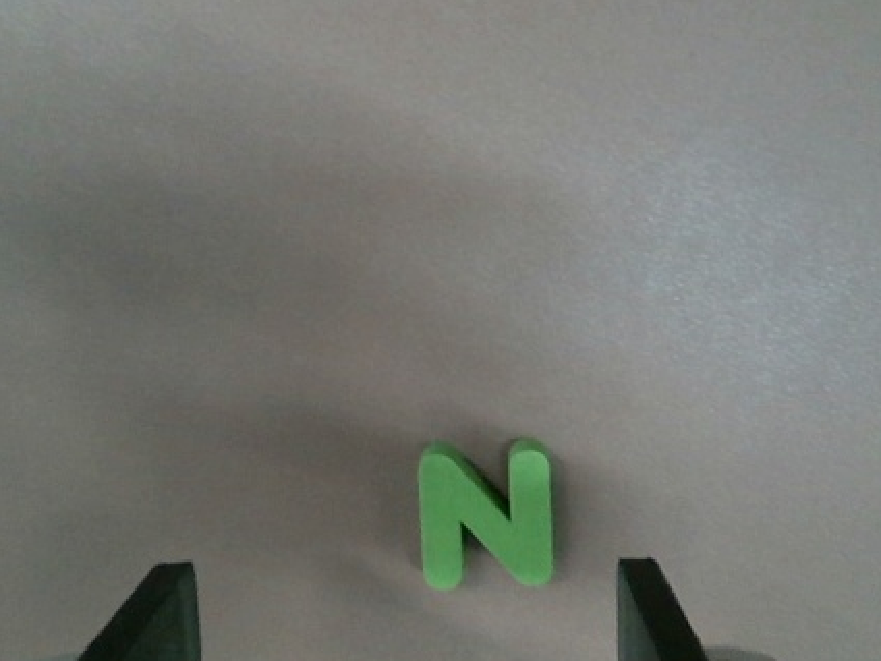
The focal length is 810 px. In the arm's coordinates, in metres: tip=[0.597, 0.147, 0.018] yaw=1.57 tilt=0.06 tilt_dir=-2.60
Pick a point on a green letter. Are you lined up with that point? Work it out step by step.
Green letter: pixel (486, 516)
Where the gripper would land: (413, 550)
Error right in the picture: about 0.017 m
Error up in the picture: about 0.008 m
Picture right, in the arm's axes = (cos(yaw), sin(yaw)) = (cos(1.57), sin(1.57)) = (0.001, 1.000)
Picture up, in the arm's axes = (-sin(yaw), cos(yaw)) = (-1.000, 0.001)
Move = error right * picture right + error up * picture up = 0.017 * (0.001, 1.000) + 0.008 * (-1.000, 0.001) = (-0.008, 0.017) m
Goal = tip + move = (0.597, 0.147) + (-0.008, 0.017) = (0.589, 0.164) m
Length of the move = sqrt((-0.008)^2 + 0.017^2) = 0.019 m
Lined up (within 0.02 m)? 0.019 < 0.02, so yes
